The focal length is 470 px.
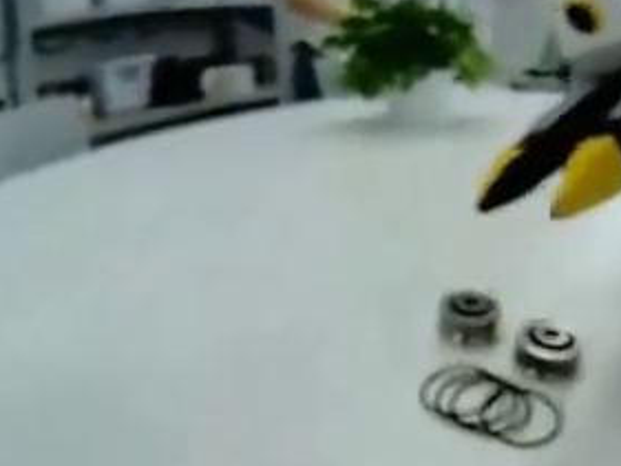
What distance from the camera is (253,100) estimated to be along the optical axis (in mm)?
2909

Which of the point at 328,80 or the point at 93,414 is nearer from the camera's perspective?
the point at 93,414

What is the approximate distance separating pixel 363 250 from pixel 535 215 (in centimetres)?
20.8

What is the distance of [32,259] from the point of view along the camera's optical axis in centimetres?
47.9

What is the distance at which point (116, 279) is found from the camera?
1.336 feet

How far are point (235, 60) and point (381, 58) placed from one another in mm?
2300

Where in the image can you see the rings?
(491,400)

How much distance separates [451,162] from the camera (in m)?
0.698

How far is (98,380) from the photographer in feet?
0.897

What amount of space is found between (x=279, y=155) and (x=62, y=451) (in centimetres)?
64.7

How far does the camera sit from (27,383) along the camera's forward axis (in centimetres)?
27.3

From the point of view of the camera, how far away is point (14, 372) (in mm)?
286

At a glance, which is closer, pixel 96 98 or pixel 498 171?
pixel 498 171

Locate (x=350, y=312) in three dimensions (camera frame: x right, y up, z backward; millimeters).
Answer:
(28, -56, -325)

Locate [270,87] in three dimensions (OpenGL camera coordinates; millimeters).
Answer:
(-264, 926, -2892)

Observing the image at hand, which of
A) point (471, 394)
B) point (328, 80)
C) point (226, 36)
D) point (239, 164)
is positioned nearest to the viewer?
point (471, 394)

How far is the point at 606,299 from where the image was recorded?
305 mm

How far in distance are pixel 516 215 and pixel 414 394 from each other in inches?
12.09
